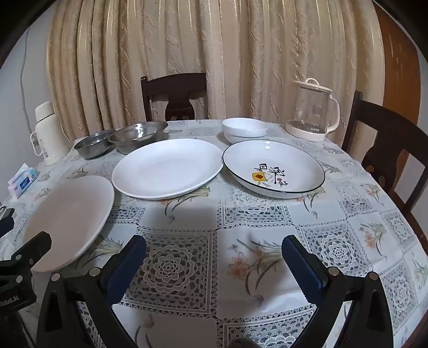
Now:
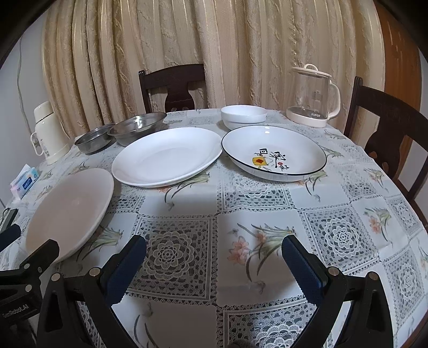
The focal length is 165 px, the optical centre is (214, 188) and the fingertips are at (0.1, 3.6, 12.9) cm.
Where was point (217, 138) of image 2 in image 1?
[218, 152]
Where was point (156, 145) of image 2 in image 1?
[157, 155]
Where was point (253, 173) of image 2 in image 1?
[253, 189]
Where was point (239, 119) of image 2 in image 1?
[240, 133]
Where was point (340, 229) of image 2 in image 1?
[336, 244]
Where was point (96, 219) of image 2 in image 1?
[97, 227]
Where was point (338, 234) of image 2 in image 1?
[334, 250]
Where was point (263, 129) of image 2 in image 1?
[263, 144]
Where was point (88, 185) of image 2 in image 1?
[88, 191]
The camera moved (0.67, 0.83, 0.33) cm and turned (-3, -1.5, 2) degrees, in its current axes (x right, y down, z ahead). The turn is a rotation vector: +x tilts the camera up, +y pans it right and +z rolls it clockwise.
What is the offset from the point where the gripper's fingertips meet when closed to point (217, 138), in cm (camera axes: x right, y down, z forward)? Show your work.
Same point in image 1: (218, 152)
Lens distortion: small
Without the rotation = (218, 152) rotated by (3, 1.5, -2) degrees = (221, 143)
Parallax in y = 143 - 138 = 5 px, too small to triangulate
Estimated depth ≈ 28.7 cm
Right of the camera ≈ 0.5 cm
Down from the camera ≈ -9.0 cm
From the fingertips = (right, down, depth) - fingertips = (0.5, -9.0, 28.7) - (0.1, 3.6, 12.9) = (0.4, -12.6, 15.8) cm
Between the fingers? no
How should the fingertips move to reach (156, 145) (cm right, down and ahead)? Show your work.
Same point in image 1: (157, 155)
Lens distortion: small
Without the rotation = (157, 155) rotated by (3, 1.5, -2) degrees = (160, 148)
Parallax in x = 160 - 156 = 4 px, too small to triangulate
Estimated depth ≈ 32.6 cm
Right of the camera ≈ -12.4 cm
Down from the camera ≈ -9.1 cm
From the fingertips = (right, down, depth) - fingertips = (-12.4, -9.1, 32.6) - (0.1, 3.6, 12.9) = (-12.5, -12.7, 19.7) cm
Between the fingers? no
